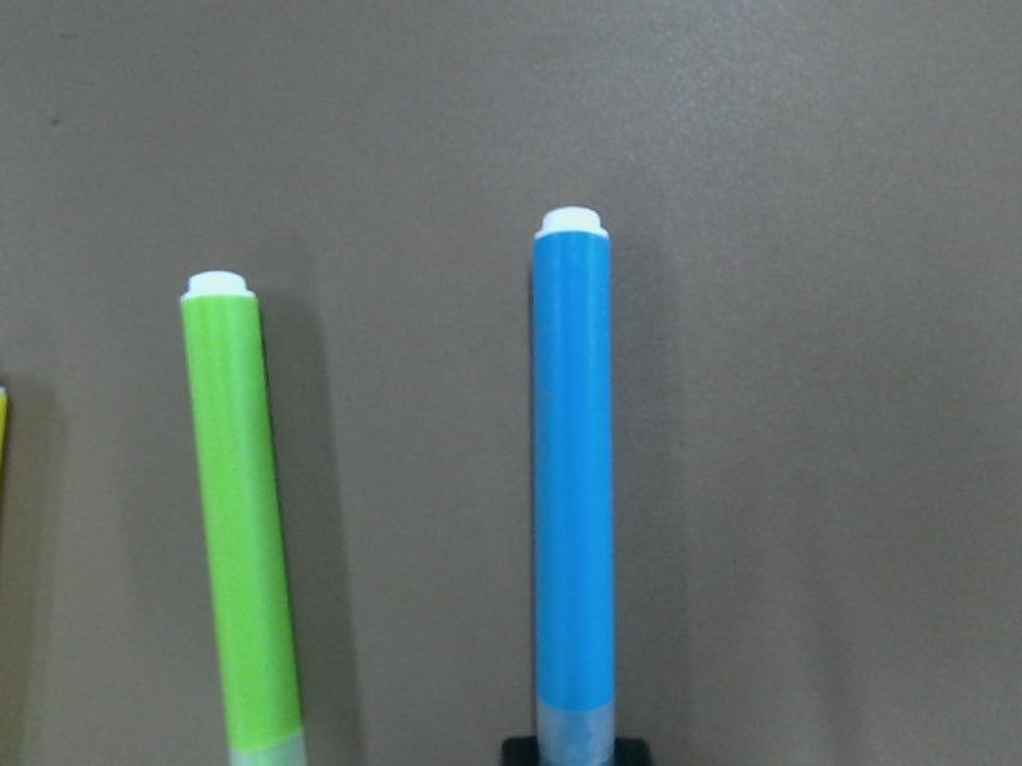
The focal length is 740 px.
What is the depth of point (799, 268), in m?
0.151
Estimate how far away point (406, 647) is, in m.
0.162
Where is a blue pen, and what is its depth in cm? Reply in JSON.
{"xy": [575, 479], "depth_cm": 13.8}
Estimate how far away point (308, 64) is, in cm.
16.4
